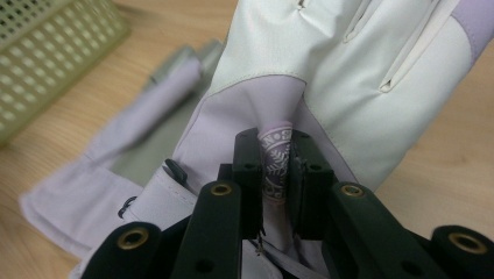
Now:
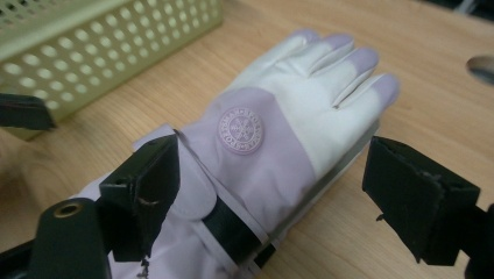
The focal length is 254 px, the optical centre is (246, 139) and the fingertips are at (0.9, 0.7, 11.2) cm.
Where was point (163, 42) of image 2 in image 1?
[76, 60]
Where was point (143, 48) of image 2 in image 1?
[58, 68]
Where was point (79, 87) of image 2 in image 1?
[7, 115]
